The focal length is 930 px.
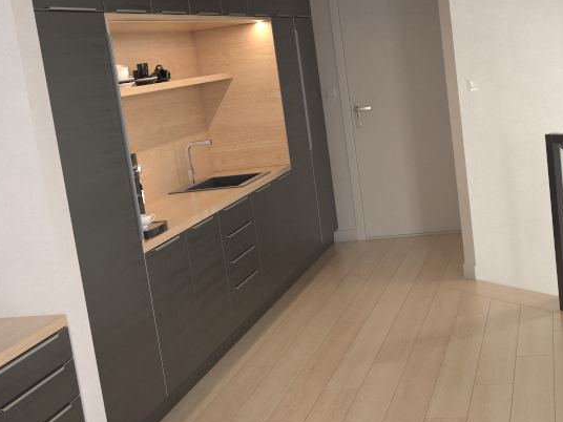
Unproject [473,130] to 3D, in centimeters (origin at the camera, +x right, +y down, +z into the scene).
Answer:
(124, -52, 603)

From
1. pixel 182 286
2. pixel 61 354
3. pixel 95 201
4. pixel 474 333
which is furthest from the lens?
pixel 474 333

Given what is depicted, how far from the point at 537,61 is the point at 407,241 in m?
1.98

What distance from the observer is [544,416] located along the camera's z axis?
151 inches

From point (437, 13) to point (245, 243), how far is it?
9.59 feet

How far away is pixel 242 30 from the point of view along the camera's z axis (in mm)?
6634

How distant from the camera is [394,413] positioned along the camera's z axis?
13.5ft

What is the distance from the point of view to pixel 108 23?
455 cm

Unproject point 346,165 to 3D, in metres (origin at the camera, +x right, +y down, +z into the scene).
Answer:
(0.55, -0.39, 7.88)

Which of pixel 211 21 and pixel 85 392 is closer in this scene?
pixel 85 392

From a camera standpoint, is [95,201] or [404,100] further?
[404,100]

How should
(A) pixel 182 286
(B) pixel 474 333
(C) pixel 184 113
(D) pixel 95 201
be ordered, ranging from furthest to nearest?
(C) pixel 184 113 > (B) pixel 474 333 > (A) pixel 182 286 > (D) pixel 95 201

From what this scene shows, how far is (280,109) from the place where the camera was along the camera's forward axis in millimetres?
6664

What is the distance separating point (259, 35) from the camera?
21.7ft

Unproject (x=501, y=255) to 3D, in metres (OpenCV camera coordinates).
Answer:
(1.47, 0.30, 6.23)

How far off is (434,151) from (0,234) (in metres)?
4.73

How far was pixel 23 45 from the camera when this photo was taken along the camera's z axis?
136 inches

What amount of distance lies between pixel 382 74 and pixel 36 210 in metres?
4.62

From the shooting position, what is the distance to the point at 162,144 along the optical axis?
604 centimetres

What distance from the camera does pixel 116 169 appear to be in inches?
161

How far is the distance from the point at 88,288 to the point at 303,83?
3819mm

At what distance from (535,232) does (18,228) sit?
12.9 ft

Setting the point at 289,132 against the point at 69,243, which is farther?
the point at 289,132
